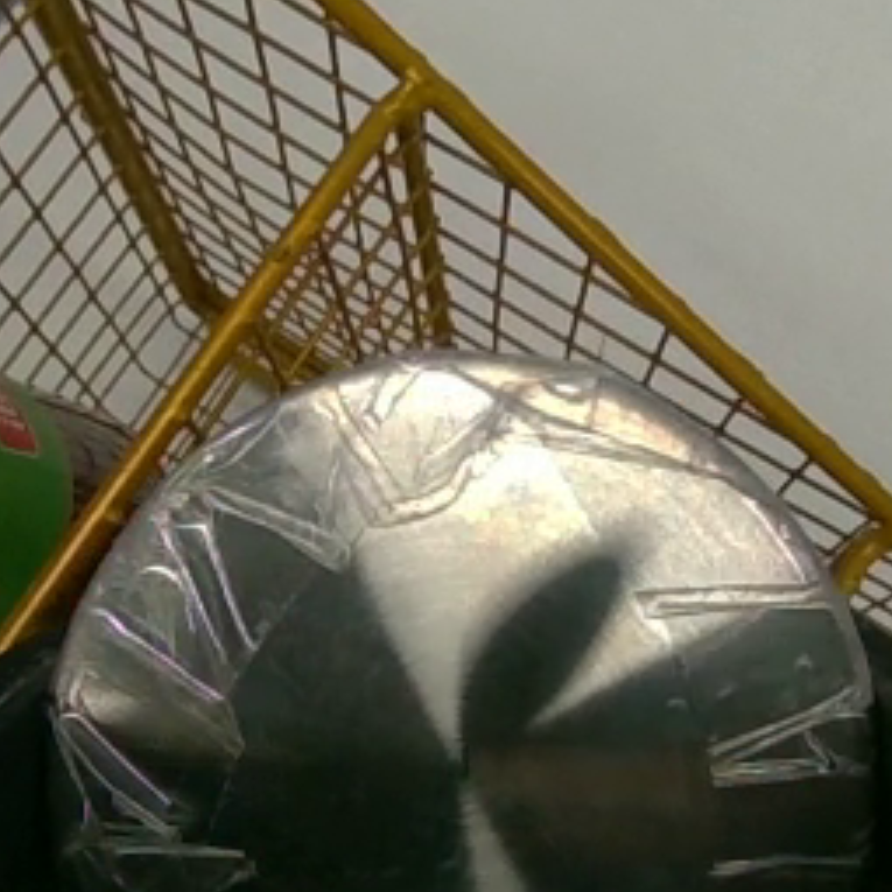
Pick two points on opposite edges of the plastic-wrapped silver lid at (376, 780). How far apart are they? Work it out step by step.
Physical size ≈ 6.2 cm
Opposite edges: (71, 780), (865, 780)
Size in the image = 865 - 71 = 794 px
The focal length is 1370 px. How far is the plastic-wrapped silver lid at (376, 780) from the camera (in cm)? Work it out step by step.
Depth = focal length * physical size / size in the image = 1370 * 6.2 / 794 = 10.7 cm
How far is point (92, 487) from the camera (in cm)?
18.7
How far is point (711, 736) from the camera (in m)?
0.105
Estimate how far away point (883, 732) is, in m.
0.112
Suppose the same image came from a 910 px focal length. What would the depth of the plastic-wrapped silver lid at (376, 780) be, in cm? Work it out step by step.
Depth = focal length * physical size / size in the image = 910 * 6.2 / 794 = 7.1 cm
